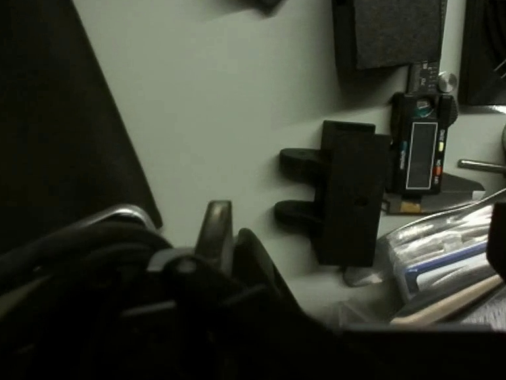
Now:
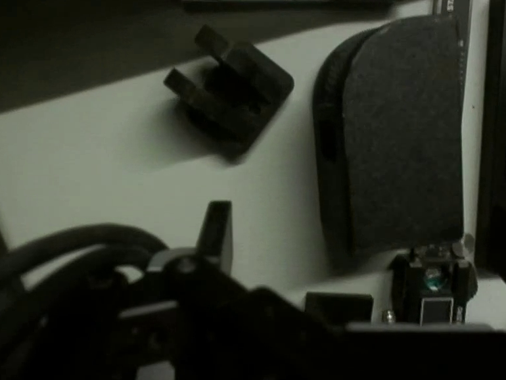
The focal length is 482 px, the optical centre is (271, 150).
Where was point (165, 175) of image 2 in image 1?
[217, 24]
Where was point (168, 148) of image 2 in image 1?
[220, 3]
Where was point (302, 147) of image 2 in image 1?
[322, 3]
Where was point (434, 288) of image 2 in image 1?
[422, 116]
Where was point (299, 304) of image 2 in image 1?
[317, 132]
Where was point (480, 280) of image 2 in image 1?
[460, 114]
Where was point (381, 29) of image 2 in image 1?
out of view
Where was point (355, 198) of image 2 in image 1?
[359, 26]
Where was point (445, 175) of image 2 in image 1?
[427, 10]
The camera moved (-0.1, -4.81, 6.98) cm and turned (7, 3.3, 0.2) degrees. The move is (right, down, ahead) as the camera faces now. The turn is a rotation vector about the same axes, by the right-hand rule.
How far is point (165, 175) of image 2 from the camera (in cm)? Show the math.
Match in image 1: (217, 24)
Lens distortion: small
Without the rotation = (217, 24) rotated by (-7, -3.3, -0.2) degrees = (190, 85)
Parallax in y = 85 - 175 = -90 px
Pixels from centre = 85 - 150 = -65 px
Depth = (focal length * move down - pixels from centre * move ahead) / parallax = (482 * (-4.81) - (-65) * 6.98) / (-90) = (-2318.42 - (-453.7)) / (-90) = -1864.72 / (-90) = 20.7 cm
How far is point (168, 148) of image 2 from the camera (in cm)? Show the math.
Match in image 1: (220, 3)
Lens distortion: small
Without the rotation = (220, 3) rotated by (-7, -3.3, -0.2) degrees = (193, 65)
Parallax in y = 65 - 148 = -83 px
Pixels from centre = 65 - 150 = -85 px
Depth = (focal length * move down - pixels from centre * move ahead) / parallax = (482 * (-4.81) - (-85) * 6.98) / (-83) = (-2318.42 - (-593.3)) / (-83) = -1725.12 / (-83) = 20.8 cm
